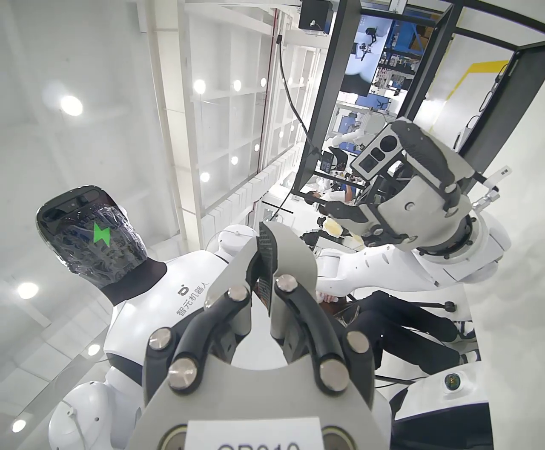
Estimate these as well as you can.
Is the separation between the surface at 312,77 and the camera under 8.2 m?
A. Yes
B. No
A.

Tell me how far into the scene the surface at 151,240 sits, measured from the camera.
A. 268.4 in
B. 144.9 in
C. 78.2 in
B.

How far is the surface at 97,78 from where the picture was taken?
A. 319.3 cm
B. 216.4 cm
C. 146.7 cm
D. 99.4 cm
B.

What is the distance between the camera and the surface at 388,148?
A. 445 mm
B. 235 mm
B.

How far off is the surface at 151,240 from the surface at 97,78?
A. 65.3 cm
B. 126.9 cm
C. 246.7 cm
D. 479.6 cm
C.

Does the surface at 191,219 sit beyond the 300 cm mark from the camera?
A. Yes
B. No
A.

